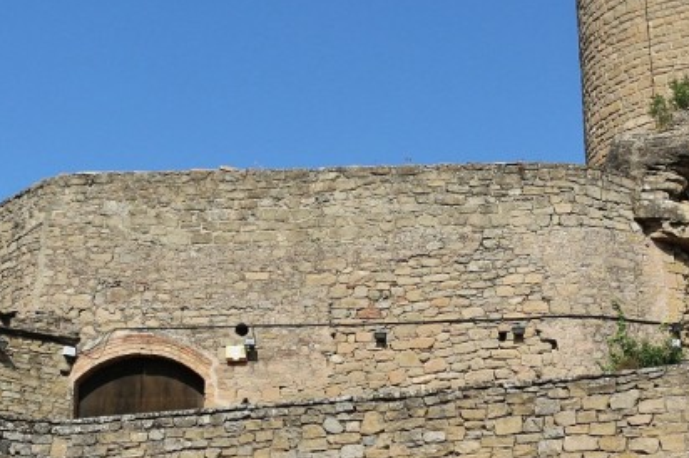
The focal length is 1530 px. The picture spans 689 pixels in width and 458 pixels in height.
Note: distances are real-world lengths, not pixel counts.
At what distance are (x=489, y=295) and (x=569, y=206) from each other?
4.99 feet

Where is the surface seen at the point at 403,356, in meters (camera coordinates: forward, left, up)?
(18.52, -0.72, -1.54)

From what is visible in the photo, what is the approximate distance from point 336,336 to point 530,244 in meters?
2.61

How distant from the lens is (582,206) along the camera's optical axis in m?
18.9

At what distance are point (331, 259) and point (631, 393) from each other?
21.6 feet

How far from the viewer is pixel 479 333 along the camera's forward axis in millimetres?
18426

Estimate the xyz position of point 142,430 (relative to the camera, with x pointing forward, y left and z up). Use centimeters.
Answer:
(1475, 188, -189)

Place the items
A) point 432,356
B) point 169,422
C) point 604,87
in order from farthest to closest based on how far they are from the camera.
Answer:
point 604,87, point 432,356, point 169,422

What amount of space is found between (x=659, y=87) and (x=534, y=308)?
5.04 metres

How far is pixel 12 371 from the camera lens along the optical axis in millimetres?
18557

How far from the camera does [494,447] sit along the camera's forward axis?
13.3 meters

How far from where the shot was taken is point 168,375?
1894 cm

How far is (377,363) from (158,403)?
267cm

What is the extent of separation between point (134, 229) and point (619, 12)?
8076 millimetres

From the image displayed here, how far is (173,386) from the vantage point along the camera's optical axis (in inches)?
744

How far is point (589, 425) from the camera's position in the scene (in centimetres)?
1307

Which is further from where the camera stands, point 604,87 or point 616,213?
point 604,87

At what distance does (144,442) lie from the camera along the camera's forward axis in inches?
577

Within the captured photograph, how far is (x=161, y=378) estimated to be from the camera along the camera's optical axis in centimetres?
1893

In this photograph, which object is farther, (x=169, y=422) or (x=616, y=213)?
(x=616, y=213)

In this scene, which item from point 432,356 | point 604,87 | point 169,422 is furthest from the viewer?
point 604,87

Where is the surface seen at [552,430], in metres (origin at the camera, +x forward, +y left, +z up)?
(13.19, -1.80, -1.74)
